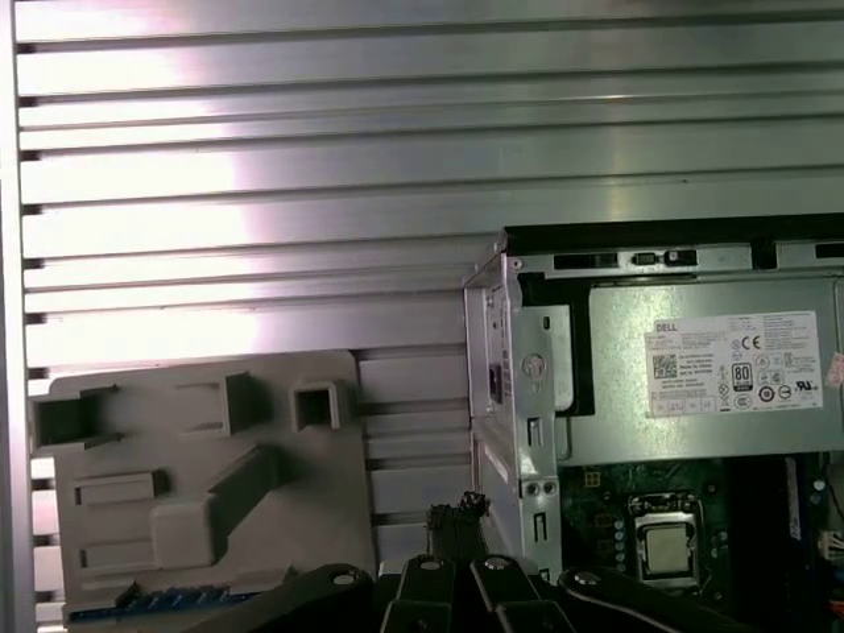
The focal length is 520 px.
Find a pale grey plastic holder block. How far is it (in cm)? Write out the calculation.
Position in the image: (194, 438)
Edges: (57, 496), (363, 461)
Span in the image = sqrt((363 - 57)**2 + (496 - 461)**2) = 308 px
Actual span ~ 21.7 cm
Distance from the camera = focal length * actual span / span in the image = 520 * 21.7 / 308 = 36.6 cm
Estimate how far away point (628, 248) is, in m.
0.21
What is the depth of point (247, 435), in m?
0.37
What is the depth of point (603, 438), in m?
0.22
